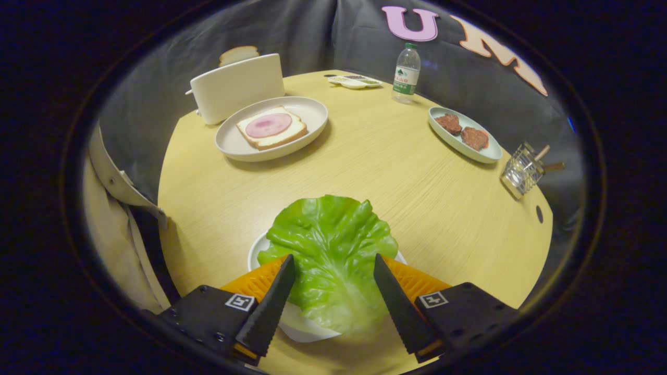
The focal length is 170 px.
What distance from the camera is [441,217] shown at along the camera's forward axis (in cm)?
19.0

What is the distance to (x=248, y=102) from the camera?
30.8 centimetres

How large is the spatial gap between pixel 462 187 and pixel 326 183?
0.213 m

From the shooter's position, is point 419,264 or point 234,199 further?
point 234,199

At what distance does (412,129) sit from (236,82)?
0.401 meters

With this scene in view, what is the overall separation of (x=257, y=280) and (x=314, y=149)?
0.221 m

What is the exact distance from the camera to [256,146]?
228 millimetres

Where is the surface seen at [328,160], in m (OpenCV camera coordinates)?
(-0.015, -0.056, 0.242)

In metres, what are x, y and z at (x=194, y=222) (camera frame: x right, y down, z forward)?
(-0.204, 0.046, 0.175)

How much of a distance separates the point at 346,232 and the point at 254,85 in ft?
1.314

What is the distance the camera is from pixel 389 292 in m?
0.094

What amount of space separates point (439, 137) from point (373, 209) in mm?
253

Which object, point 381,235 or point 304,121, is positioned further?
point 304,121

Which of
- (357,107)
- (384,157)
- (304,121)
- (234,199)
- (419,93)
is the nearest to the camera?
(234,199)

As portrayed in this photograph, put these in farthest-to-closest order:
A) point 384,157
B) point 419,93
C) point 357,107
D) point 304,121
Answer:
1. point 419,93
2. point 357,107
3. point 304,121
4. point 384,157

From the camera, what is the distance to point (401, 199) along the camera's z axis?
0.672ft

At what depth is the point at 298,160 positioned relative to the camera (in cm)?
24.1

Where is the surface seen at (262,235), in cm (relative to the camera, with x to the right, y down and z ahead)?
(-7.9, 4.9, 16.1)

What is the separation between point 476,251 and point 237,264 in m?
0.297

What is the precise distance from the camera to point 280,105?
1.023ft

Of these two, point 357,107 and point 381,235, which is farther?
point 357,107

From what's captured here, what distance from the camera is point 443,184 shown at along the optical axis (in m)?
0.222

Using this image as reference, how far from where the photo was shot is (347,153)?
25.2 centimetres
